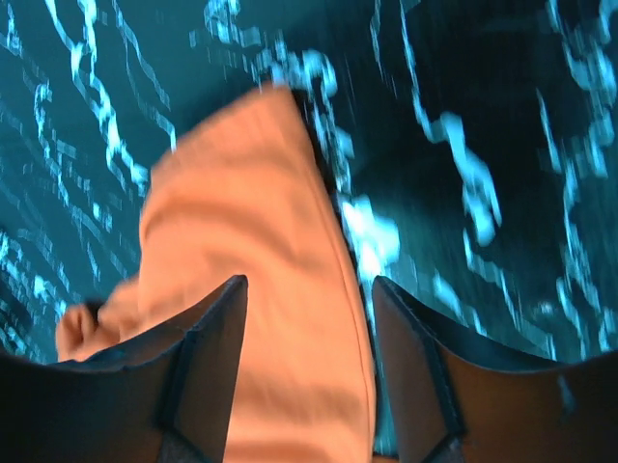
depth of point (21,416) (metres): 0.040
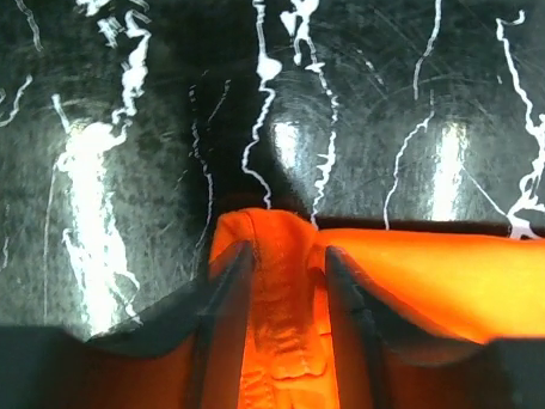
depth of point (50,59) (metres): 0.135
